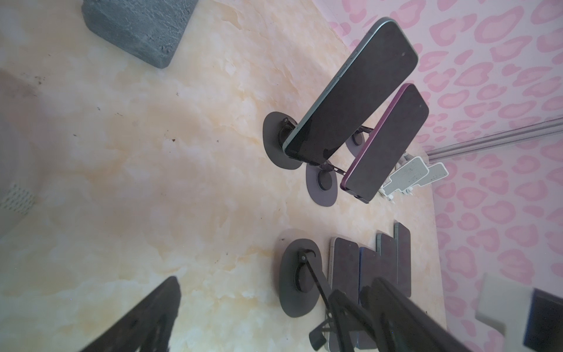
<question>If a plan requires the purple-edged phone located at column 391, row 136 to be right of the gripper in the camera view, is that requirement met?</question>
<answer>Yes.</answer>
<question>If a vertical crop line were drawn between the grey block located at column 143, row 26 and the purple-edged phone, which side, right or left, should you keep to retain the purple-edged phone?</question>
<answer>Right.</answer>
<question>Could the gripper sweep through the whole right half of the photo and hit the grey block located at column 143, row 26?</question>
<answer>No.</answer>
